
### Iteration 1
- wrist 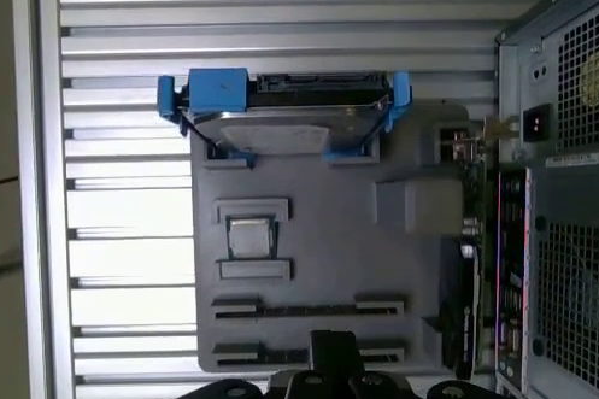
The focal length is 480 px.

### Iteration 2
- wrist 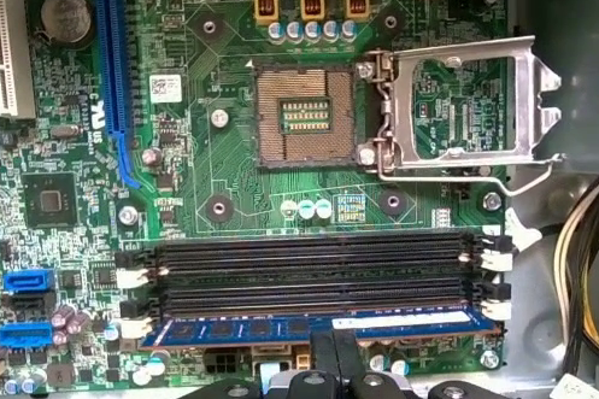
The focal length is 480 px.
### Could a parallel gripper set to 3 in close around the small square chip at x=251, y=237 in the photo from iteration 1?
Yep

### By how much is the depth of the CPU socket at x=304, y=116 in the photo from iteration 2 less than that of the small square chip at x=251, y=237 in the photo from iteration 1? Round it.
6 in

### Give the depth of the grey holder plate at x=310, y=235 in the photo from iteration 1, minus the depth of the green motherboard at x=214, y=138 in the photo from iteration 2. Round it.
7 in

